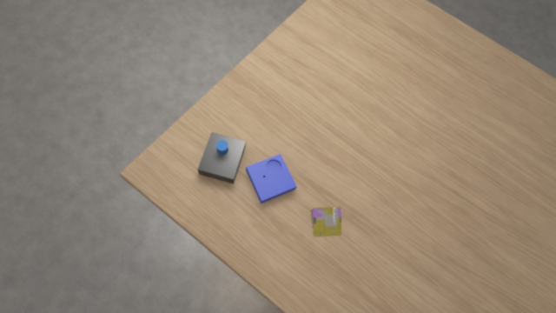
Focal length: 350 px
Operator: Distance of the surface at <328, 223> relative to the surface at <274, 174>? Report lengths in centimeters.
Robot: About 14 cm
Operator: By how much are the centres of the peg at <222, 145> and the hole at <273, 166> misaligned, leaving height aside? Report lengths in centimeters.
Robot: About 11 cm
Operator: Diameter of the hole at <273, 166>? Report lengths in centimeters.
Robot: About 3 cm
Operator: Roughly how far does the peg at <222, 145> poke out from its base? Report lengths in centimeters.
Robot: About 2 cm
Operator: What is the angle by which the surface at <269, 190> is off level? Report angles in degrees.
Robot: About 0 degrees
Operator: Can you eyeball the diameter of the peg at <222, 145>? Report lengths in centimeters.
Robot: About 2 cm
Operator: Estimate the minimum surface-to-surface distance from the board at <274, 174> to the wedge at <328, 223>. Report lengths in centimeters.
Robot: About 5 cm
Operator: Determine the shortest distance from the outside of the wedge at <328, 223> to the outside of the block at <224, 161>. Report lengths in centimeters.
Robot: About 16 cm
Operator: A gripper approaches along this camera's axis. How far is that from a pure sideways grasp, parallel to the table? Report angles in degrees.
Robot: About 65 degrees
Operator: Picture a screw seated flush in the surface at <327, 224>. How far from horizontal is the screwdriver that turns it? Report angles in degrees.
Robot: About 66 degrees
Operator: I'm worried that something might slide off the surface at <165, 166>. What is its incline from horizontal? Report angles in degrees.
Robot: About 0 degrees
